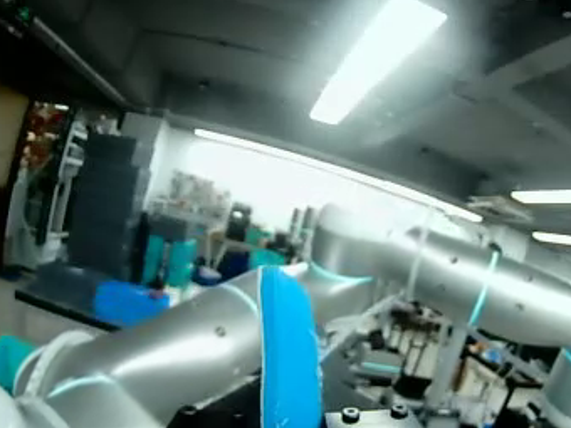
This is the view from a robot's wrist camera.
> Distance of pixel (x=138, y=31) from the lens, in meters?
3.348 meters
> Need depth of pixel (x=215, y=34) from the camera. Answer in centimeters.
307.9 centimeters
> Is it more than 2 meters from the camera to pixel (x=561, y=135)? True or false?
true
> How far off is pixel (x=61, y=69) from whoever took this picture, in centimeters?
362.5 centimeters
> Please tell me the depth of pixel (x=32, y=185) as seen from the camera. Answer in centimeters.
354.2 centimeters
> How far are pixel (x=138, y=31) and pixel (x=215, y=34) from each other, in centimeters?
104.6 centimeters
